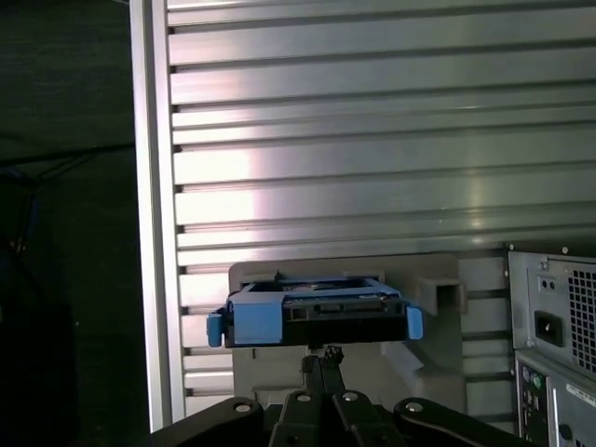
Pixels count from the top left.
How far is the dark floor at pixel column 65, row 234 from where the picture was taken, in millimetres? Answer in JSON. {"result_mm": 1169}
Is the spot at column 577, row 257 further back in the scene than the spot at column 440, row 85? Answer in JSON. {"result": false}
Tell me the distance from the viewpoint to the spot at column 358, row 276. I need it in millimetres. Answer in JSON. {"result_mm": 326}
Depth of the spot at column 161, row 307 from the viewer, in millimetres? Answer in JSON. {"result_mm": 361}
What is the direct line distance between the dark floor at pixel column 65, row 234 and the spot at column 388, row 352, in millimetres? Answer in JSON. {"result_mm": 1182}
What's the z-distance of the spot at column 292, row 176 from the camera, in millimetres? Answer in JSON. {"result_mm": 358}
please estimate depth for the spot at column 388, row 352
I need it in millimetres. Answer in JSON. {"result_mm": 330}
